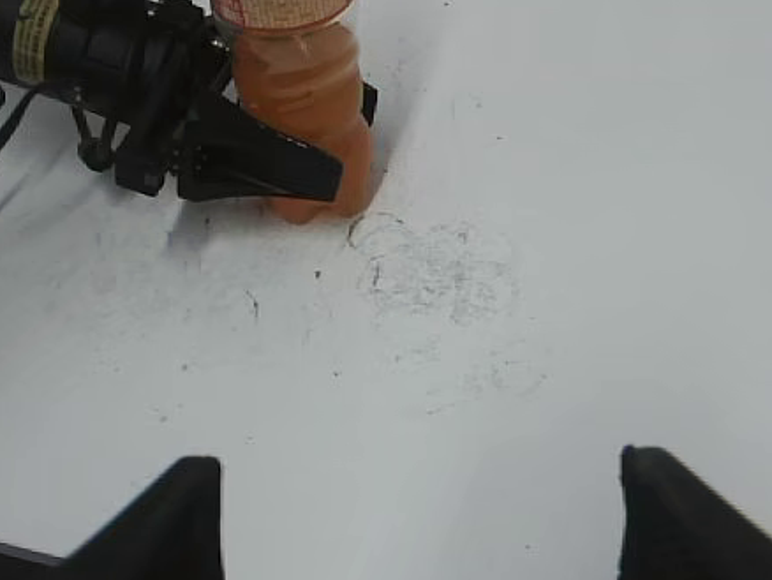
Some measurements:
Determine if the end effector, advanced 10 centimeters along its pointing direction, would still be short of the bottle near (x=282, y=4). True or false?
true
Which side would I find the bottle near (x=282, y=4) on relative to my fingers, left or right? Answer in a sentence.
The bottle near (x=282, y=4) is positioned to the gripper's left.
